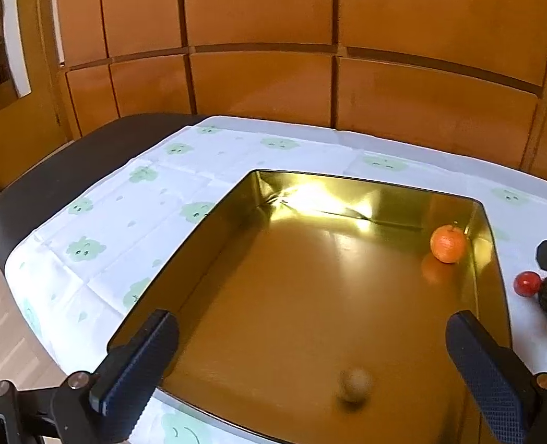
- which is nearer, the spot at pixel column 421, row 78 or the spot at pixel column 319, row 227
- the spot at pixel column 319, row 227
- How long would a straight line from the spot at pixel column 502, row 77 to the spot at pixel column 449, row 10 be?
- roughly 14.3 centimeters
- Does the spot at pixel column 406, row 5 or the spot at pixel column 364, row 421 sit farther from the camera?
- the spot at pixel column 406, row 5
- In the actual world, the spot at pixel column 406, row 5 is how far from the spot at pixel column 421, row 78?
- roughly 13.4 centimeters
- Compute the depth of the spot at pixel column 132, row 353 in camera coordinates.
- roughly 8.6 centimeters
